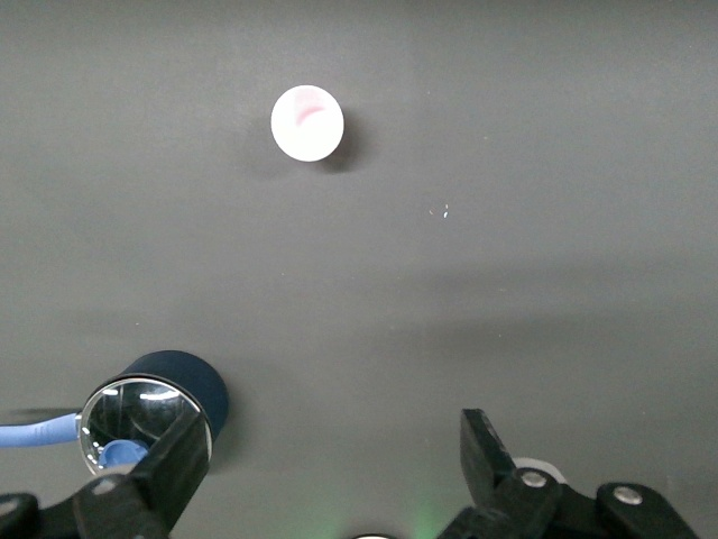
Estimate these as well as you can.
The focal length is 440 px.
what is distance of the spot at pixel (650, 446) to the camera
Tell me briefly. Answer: Maybe 62.8 cm.
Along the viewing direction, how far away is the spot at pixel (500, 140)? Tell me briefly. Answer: Around 53.1 cm.
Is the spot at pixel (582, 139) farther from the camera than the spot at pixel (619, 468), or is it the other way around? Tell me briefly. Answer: the spot at pixel (619, 468)
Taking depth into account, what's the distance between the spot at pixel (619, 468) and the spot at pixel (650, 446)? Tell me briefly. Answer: About 5.4 cm, straight-line.
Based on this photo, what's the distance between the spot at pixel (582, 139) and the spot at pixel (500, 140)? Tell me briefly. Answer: Estimated: 10.0 cm.
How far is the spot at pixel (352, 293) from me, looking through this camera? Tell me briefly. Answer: Its depth is about 58.4 cm.
